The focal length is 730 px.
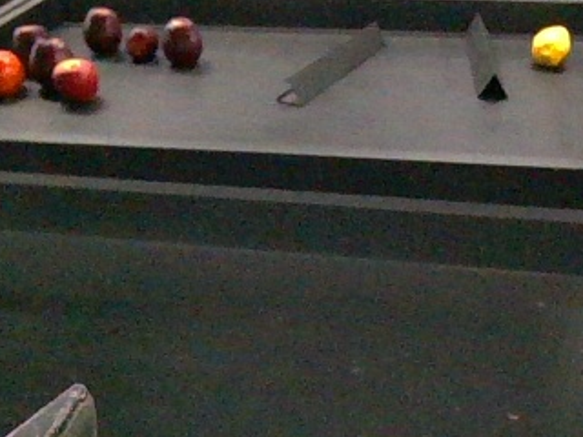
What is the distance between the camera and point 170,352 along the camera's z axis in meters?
0.70

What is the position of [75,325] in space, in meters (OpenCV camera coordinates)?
(-0.219, 0.109, 0.746)

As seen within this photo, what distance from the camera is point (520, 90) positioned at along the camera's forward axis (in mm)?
1227

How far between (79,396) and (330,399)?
0.57 meters

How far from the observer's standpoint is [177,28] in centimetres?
137.5

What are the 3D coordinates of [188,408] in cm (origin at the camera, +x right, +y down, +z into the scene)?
(-9.0, 16.9, 64.0)

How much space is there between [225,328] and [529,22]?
3.430 ft

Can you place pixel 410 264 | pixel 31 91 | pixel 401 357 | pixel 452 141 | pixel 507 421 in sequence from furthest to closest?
pixel 31 91 → pixel 452 141 → pixel 410 264 → pixel 401 357 → pixel 507 421

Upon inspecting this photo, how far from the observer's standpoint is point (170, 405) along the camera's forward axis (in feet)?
2.12

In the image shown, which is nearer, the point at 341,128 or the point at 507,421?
the point at 507,421

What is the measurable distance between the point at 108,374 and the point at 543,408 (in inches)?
15.67

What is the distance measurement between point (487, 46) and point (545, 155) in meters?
0.37

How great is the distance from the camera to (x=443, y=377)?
66.1cm

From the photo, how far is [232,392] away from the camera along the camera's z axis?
656 millimetres

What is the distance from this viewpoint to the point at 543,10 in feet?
4.75

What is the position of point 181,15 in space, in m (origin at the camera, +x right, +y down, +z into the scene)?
(-0.235, -0.437, 1.604)

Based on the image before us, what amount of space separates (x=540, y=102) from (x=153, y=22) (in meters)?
0.86

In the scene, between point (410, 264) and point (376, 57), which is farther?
point (376, 57)

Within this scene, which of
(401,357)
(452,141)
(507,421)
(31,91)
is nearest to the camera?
(507,421)

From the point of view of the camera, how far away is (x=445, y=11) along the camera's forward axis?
4.891 ft

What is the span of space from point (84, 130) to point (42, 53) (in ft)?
0.78

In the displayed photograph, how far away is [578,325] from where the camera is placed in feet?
2.35

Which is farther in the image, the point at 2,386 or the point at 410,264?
the point at 410,264
